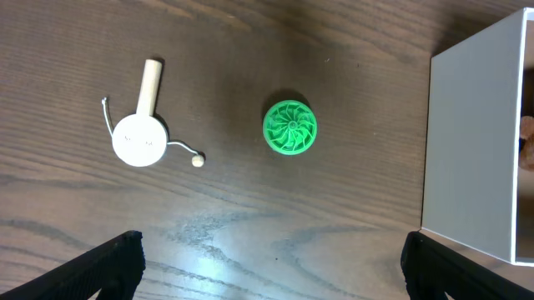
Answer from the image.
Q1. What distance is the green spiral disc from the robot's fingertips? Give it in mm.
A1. 169

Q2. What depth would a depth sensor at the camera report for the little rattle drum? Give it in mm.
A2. 258

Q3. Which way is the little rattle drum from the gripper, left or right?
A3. left

